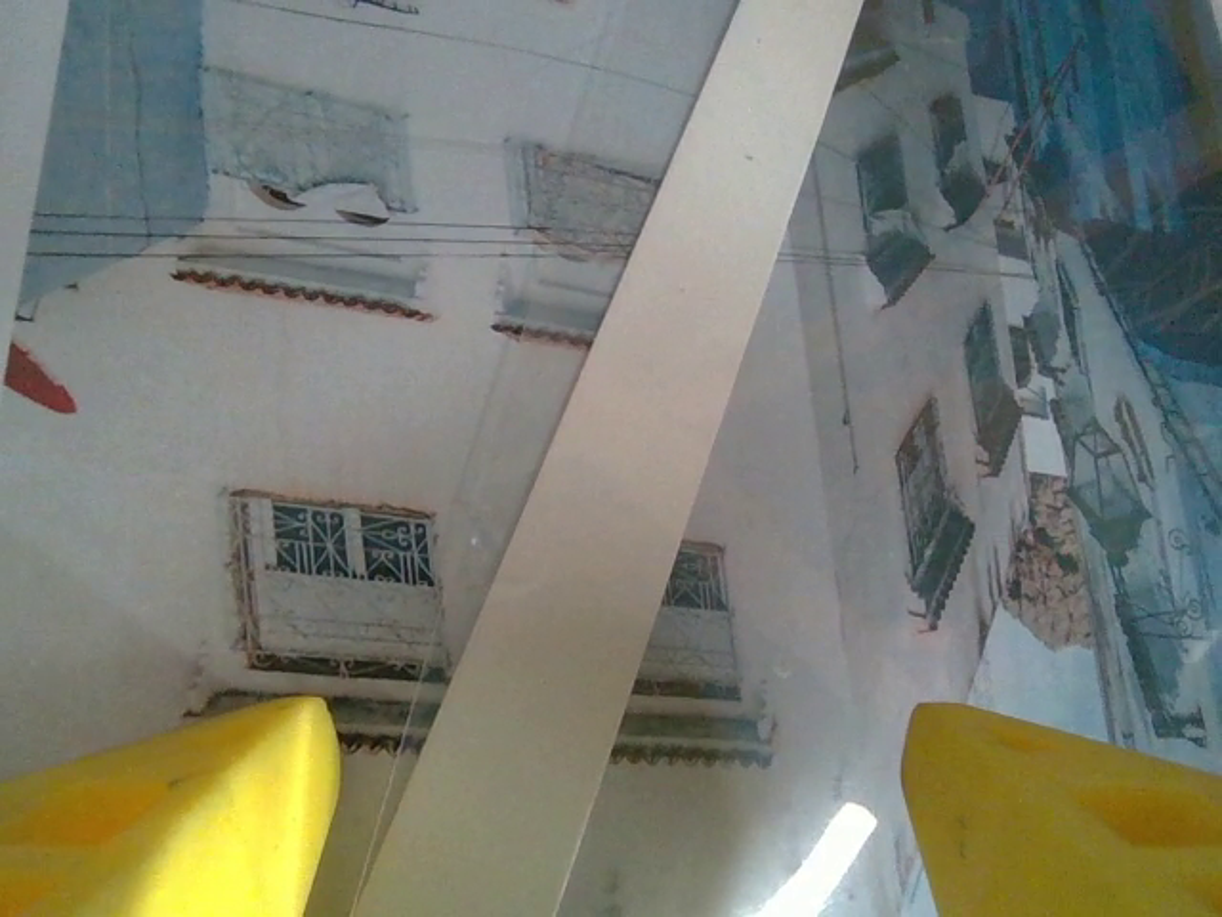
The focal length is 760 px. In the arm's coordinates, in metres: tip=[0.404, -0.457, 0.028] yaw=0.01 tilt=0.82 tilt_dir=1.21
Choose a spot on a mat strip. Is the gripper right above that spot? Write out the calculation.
Mat strip: at (629, 442)
Where the gripper would land: (581, 731)
Gap right in the picture ≈ 0.007 m
Gap up in the picture ≈ 0.044 m
Picture right, in the arm's axes = (cos(yaw), sin(yaw)) = (cos(0.01), sin(0.01)) = (1.000, 0.010)
Picture up, in the arm's axes = (-sin(yaw), cos(yaw)) = (-0.010, 1.000)
Move = gap right · picture right + gap up · picture up = 0.007 · (1.000, 0.010) + 0.044 · (-0.010, 1.000) = (0.007, 0.044) m
Goal = tip + move = (0.404, -0.457) + (0.007, 0.044) = (0.411, -0.413) m
Length of the move = √(0.007² + 0.044²) = 0.045 m
Lined up (within 0.02 m)? 0.045 ≥ 0.02, so no
